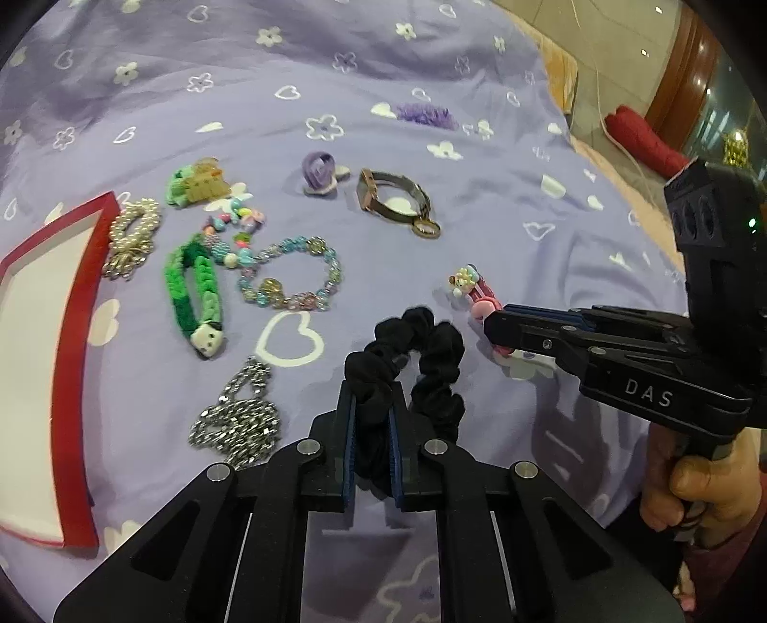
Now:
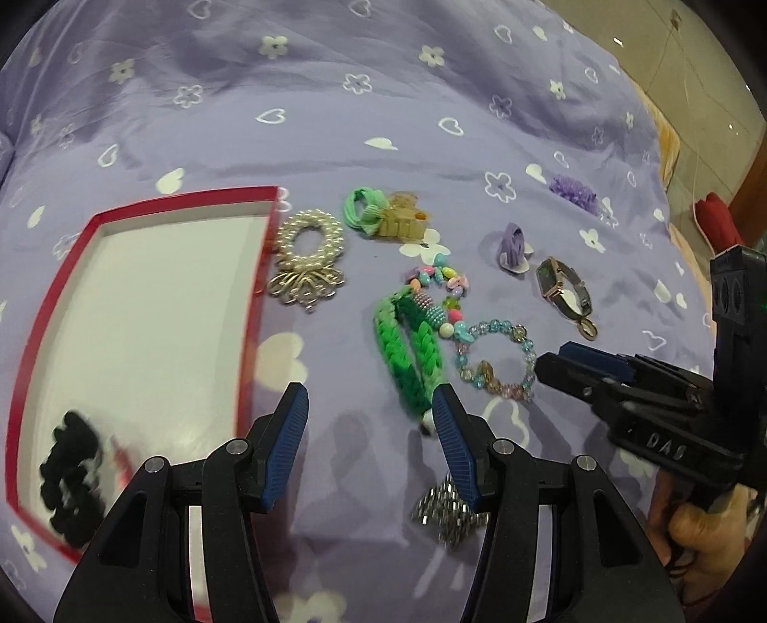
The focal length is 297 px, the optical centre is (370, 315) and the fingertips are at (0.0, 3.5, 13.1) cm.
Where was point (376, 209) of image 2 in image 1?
[180, 181]
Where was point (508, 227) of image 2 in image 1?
[309, 155]
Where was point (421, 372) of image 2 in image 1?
[196, 301]
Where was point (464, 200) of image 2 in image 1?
[279, 148]
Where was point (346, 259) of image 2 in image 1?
[161, 230]
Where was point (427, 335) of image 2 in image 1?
[202, 266]
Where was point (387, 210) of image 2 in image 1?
[189, 178]
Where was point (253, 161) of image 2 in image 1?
[108, 178]
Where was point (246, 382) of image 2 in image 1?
[78, 346]
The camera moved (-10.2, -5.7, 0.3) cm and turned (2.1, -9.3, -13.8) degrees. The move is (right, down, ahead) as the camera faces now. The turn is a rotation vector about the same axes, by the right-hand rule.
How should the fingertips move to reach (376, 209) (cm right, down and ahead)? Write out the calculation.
Same point in image 1: (180, 181)
Lens distortion: too large to triangulate
Estimated depth ≈ 22.2 cm
Right of the camera ≈ 0.5 cm
Down from the camera ≈ -8.3 cm
From the fingertips = (right, down, depth) - fingertips = (0.5, -8.3, 22.2) - (0.0, 3.5, 13.1) = (0.5, -11.8, 9.1) cm
Between the fingers? no
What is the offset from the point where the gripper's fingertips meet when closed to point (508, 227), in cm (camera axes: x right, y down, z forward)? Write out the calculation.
Same point in image 1: (309, 155)
Lens distortion: too large to triangulate
Estimated depth ≈ 23.5 cm
Right of the camera ≈ 12.3 cm
Down from the camera ≈ -7.8 cm
From the fingertips = (right, down, depth) - fingertips = (12.3, -7.8, 23.5) - (0.0, 3.5, 13.1) = (12.3, -11.3, 10.4) cm
Between the fingers? no
